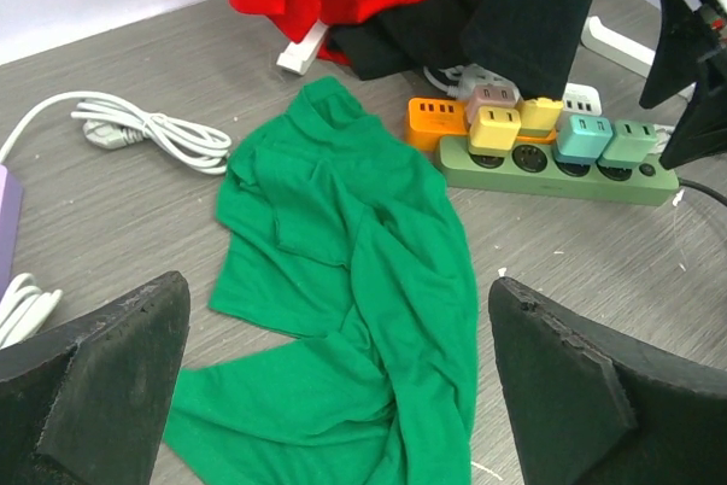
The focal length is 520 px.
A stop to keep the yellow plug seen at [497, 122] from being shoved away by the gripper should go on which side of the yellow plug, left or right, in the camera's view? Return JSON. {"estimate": "right"}
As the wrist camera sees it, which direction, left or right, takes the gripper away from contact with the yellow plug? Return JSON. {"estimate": "left"}
